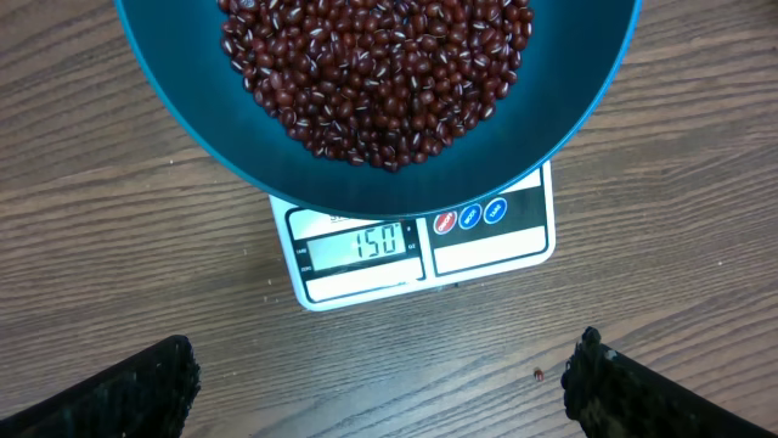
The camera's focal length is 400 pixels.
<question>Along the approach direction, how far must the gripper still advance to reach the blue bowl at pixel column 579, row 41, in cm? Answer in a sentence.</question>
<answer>Only counting the approach direction, the blue bowl is forward of the fingertip plane by 9.4 cm.</answer>
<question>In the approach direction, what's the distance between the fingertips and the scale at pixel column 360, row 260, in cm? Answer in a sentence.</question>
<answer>Measured along the approach axis, the fingertips are short of the scale by 11.8 cm.</answer>
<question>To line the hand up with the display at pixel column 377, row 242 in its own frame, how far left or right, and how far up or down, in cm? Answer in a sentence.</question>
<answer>The in-plane displacement from the gripper axis to the display at pixel column 377, row 242 amounts to 0.7 cm to the left and 3.6 cm down.</answer>
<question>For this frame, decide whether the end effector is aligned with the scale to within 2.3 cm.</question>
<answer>no</answer>
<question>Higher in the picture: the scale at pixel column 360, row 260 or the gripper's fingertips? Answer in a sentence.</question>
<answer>The scale at pixel column 360, row 260 is higher in the picture.</answer>
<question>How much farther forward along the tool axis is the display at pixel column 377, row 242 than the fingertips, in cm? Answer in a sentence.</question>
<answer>Along the tool axis, the display at pixel column 377, row 242 sits beyond the tool tip by 12.1 cm.</answer>
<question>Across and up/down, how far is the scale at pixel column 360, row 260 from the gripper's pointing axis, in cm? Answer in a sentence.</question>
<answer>The sideways and vertical offset from the gripper's axis to the scale at pixel column 360, row 260 is 1.6 cm to the left and 4.6 cm down.</answer>
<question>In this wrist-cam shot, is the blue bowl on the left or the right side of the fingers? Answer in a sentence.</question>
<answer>Relative to the gripper, the blue bowl is on the right.</answer>
